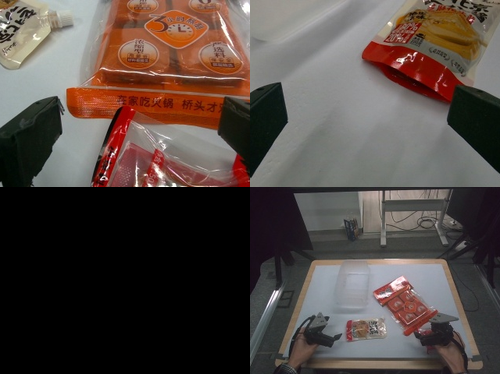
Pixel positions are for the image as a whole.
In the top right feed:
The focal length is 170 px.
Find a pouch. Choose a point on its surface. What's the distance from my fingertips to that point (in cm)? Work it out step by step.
Where the fingertips would meet: pixel (370, 103), depth ≈ 11.2 cm
Pouch: pixel (424, 68), depth ≈ 12.5 cm
Ahead = object depth - fingertip depth = 12.5 - 11.2 = 1.3 cm
Right of the fingertips ≈ 4.1 cm
Down from the fingertips ≈ -2.5 cm
Total distance = √(ahead² + right² + down²) = √(1.3² + 4.1² + (-2.5)²) = 5.0 cm
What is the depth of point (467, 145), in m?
0.113
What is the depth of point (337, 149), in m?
0.114
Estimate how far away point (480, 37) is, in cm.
15.2
